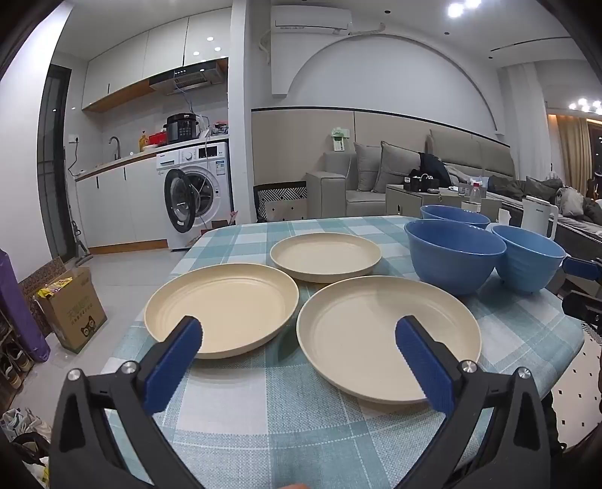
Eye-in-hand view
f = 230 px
Input: Range to the bench at (x=327, y=195)? [mm] A rough figure will do. Digits only.
Output: 1554
Input: Give the 3D distance separating the bench at (x=327, y=195) and the point at (x=315, y=393). [mm] A rough figure will do. Digits only.
Output: 1482
Input: The point at (x=423, y=269) to the point at (x=322, y=111), how far? [mm] A rough figure will do. Digits only.
Output: 2239
Input: How far away from the viewer does the point at (x=206, y=141) sit? [mm] A rough figure will do. Digits only.
Output: 1554
Input: The point at (x=206, y=141) from the point at (x=164, y=73), distance? [mm] A rough figure will do. Digits only.
Output: 968
Input: the depth at the point at (x=236, y=337)? [mm] A rough figure will do. Digits only.
Output: 234
